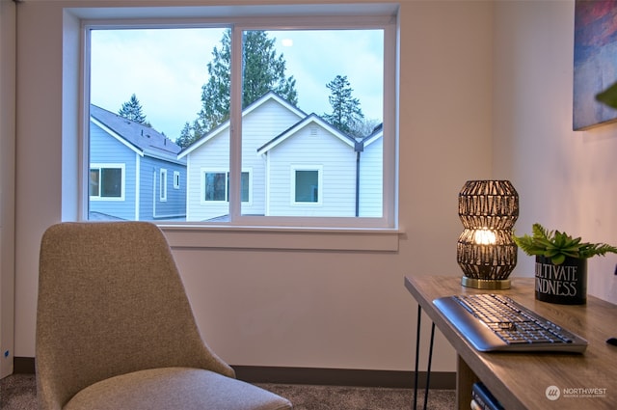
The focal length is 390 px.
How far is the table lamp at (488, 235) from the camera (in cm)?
131.2
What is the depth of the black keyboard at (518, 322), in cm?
80.6
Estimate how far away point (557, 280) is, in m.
1.06
